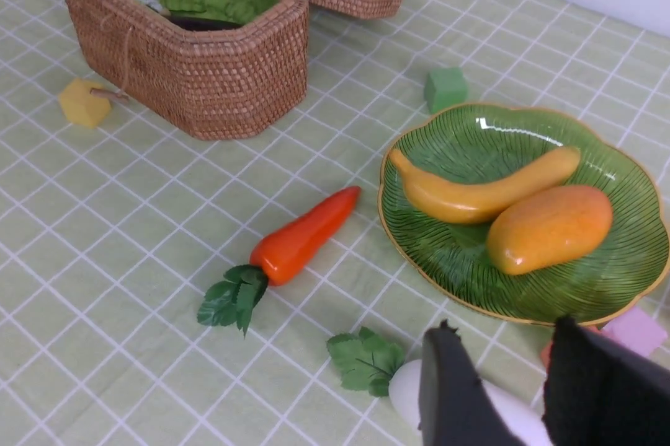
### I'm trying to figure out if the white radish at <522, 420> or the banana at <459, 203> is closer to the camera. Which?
The white radish

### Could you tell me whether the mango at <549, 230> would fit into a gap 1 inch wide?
Nope

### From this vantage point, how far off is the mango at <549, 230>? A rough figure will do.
18 inches

